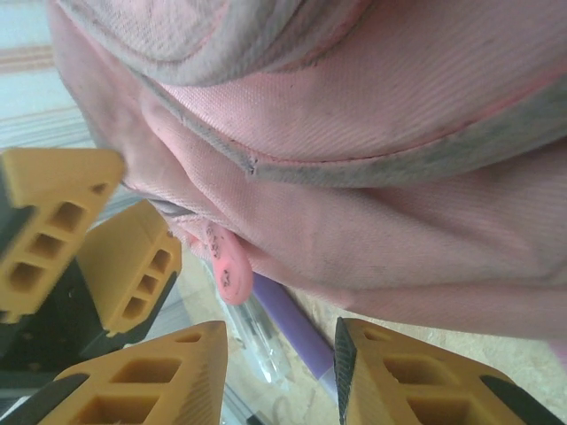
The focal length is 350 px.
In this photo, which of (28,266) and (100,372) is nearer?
(100,372)

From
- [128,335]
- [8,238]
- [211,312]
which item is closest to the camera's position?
[8,238]

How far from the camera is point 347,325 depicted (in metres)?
0.086

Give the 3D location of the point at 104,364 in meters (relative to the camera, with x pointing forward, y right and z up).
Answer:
(0.067, -0.035, -0.030)

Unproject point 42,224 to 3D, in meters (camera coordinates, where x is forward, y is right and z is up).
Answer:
(0.096, -0.068, -0.004)

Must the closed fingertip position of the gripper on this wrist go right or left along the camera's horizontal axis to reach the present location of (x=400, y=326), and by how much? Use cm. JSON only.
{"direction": "right", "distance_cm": 4.3}

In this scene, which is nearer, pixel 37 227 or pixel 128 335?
pixel 37 227

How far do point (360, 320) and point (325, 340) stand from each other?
0.334 feet

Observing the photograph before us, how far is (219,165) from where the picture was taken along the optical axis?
3.48 inches

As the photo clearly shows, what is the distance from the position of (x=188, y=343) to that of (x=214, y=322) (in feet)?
0.041

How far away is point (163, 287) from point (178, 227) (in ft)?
0.127

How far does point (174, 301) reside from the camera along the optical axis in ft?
1.720

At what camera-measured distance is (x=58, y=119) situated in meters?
0.444

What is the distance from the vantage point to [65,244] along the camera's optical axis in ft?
0.330

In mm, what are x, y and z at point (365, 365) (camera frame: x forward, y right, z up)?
(68, 16, -30)

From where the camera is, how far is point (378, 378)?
6.3 centimetres

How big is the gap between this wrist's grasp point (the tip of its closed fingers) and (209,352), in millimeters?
27

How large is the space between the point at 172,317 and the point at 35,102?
0.344 meters

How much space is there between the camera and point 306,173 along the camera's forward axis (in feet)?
0.234

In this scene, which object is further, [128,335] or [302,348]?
[302,348]

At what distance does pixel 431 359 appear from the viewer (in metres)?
0.071

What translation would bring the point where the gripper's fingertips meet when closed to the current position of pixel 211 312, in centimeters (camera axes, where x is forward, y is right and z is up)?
(29.8, -8.5, -7.9)

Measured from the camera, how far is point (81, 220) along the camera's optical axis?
103mm

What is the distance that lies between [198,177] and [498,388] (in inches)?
3.09

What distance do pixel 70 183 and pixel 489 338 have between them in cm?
13.0

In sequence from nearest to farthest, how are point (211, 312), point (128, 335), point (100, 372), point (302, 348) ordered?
point (100, 372) < point (128, 335) < point (302, 348) < point (211, 312)

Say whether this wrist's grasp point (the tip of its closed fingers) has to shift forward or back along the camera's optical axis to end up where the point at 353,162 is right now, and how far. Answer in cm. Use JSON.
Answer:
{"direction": "back", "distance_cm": 2.8}
